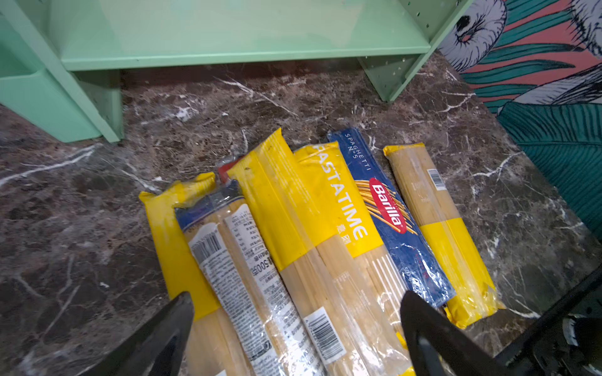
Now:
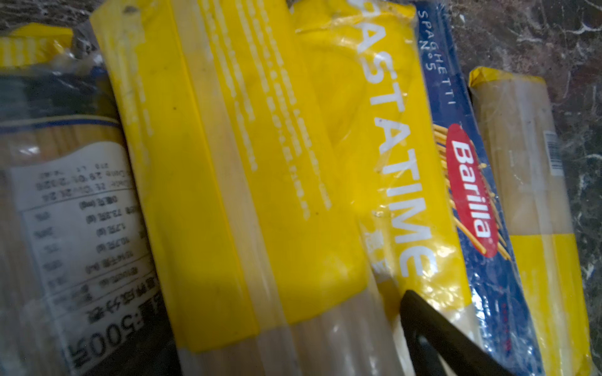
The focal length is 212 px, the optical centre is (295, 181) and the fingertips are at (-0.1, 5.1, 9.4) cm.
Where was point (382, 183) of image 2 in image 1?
[338, 205]
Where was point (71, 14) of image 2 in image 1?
[206, 168]
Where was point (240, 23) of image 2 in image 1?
[283, 166]
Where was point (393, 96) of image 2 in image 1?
[335, 175]
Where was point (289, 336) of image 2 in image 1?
[315, 251]
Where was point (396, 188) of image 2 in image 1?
[344, 207]
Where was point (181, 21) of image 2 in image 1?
[265, 170]
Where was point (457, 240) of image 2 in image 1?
[372, 222]
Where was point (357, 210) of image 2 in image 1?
[332, 217]
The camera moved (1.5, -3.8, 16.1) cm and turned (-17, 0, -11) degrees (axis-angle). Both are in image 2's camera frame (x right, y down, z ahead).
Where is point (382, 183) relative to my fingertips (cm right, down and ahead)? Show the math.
Match in image 1: (338, 205)
Lens distortion: small
Corrected for the turn = (338, 205) rotated by (17, 0, 11) degrees = (339, 150)
Shift in x = 339 - 382 = -43 px
Pixels from centre = 339 - 295 = 44 px
Depth = (focal length × move right - pixels from centre × move ahead) / shift = (212 × 1.5 - 44 × 16.1) / (-43) = (318 - 708.4) / (-43) = -390.4 / (-43) = 9.1 cm
Right of the camera = (x - centre x) × depth / focal length = (382 - 295) × 9.1 / 212 = 3.7 cm
Down from the camera = (y - centre y) × depth / focal length = (183 - 181) × 9.1 / 212 = 0.1 cm
From the fingertips = (right, down, depth) - fingertips = (3.7, 0.1, 9.1) - (-0.1, 5.1, 9.4) = (3.8, -5.0, -0.3) cm
Would closing now pinch that exact spot? no
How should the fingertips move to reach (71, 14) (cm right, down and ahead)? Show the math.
Match in image 1: (206, 168)
Lens distortion: small
Corrected for the turn = (206, 168) rotated by (17, 0, 11) degrees = (210, 83)
Shift in x = 210 - 71 = 139 px
Pixels from centre = 210 - 295 = -85 px
Depth = (focal length × move right - pixels from centre × move ahead) / shift = (212 × 1.5 - (-85) × 16.1) / 139 = (318 - (-1368.5)) / 139 = 1686.5 / 139 = 12.1 cm
Right of the camera ≈ -12.9 cm
Down from the camera ≈ -8.9 cm
From the fingertips = (right, down, depth) - fingertips = (-12.9, -8.9, 12.1) - (-0.1, 5.1, 9.4) = (-12.8, -14.0, 2.7) cm
Would closing now pinch that exact spot? no
